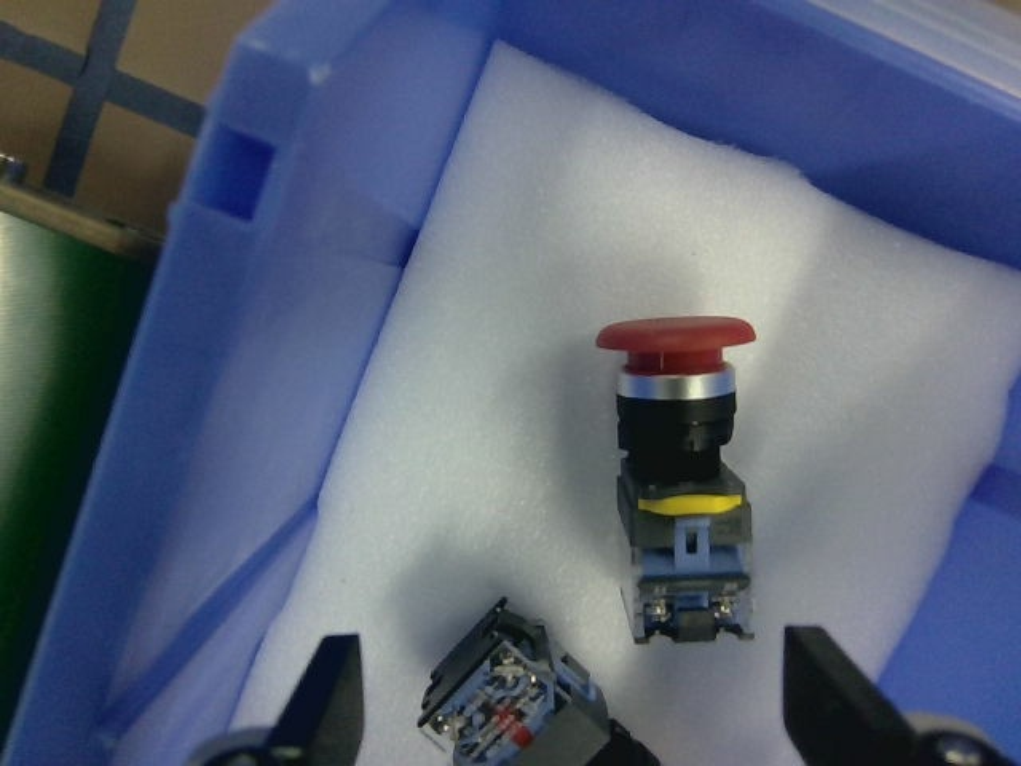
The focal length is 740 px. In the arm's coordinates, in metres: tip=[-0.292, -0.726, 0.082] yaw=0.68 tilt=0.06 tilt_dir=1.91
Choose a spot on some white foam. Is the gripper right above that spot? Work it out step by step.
White foam: at (583, 216)
Going straight down, the gripper lands at: (551, 567)
Gap right in the picture: about 0.011 m
Gap up in the picture: about 0.101 m
Picture right, in the arm's axes = (cos(yaw), sin(yaw)) = (cos(0.68), sin(0.68)) = (0.778, 0.629)
Picture up, in the arm's axes = (-sin(yaw), cos(yaw)) = (-0.629, 0.778)
Move = gap right * picture right + gap up * picture up = 0.011 * (0.778, 0.629) + 0.101 * (-0.629, 0.778) = (-0.055, 0.085) m
Target = tip + move = (-0.292, -0.726) + (-0.055, 0.085) = (-0.347, -0.641) m
Distance to move = sqrt((-0.055)^2 + 0.085^2) = 0.101 m
Lined up (within 0.02 m)? 0.101 >= 0.02, so no
